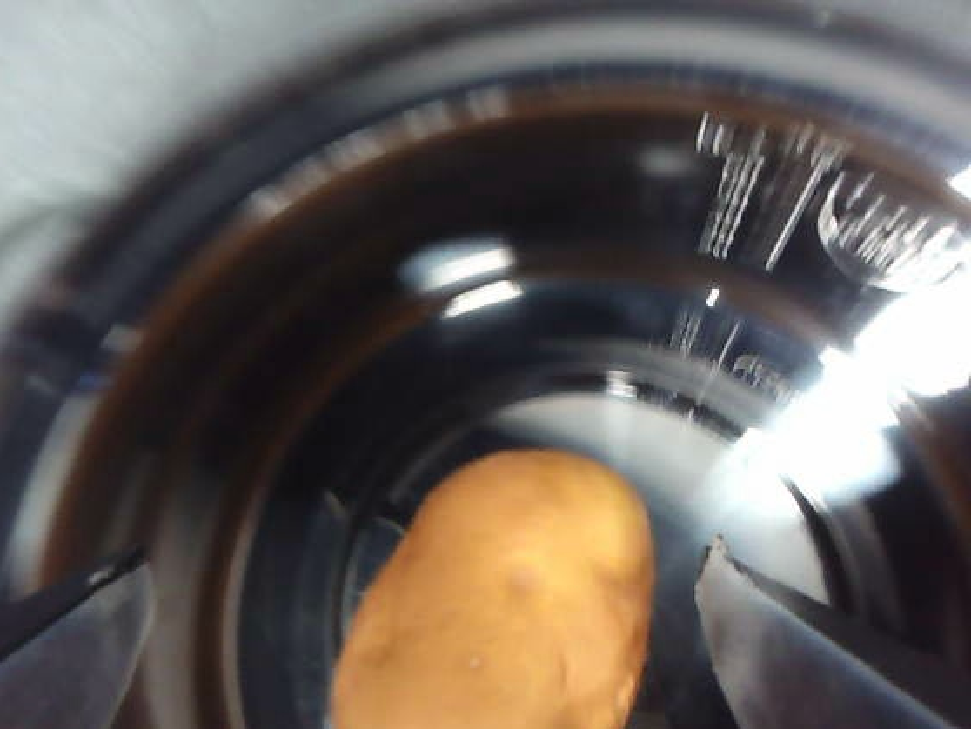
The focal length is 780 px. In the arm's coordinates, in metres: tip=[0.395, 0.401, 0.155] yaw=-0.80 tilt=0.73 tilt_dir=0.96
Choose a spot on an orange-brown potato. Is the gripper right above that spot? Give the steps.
Orange-brown potato: at (502, 611)
Where the gripper would land: (442, 581)
Gap right in the image ≈ 0.011 m
Gap up in the image ≈ -0.005 m
Image right, in the arm's axes = (cos(yaw), sin(yaw)) = (cos(-0.80), sin(-0.80)) = (0.697, -0.717)
Image up, in the arm's axes = (-sin(yaw), cos(yaw)) = (0.717, 0.697)
Move = gap right * image right + gap up * image up = 0.011 * (0.697, -0.717) + (-0.005) * (0.717, 0.697) = (0.004, -0.011) m
New position = tip + move = (0.395, 0.401) + (0.004, -0.011) = (0.399, 0.390) m
Length of the move = sqrt(0.004^2 + (-0.011)^2) = 0.012 m
Lined up (within 0.02 m)? 0.012 < 0.02, so yes
